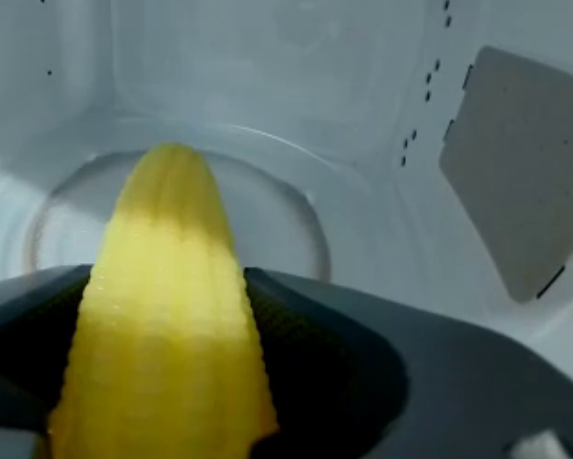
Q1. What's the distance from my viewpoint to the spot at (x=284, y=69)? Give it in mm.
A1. 208 mm

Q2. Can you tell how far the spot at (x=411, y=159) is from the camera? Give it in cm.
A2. 20.4 cm

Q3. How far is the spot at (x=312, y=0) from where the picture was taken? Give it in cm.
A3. 17.2 cm

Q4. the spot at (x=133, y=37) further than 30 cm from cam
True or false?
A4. false

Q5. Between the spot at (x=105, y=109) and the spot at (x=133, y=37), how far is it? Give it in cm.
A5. 7.9 cm

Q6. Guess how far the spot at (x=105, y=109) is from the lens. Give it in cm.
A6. 21.2 cm

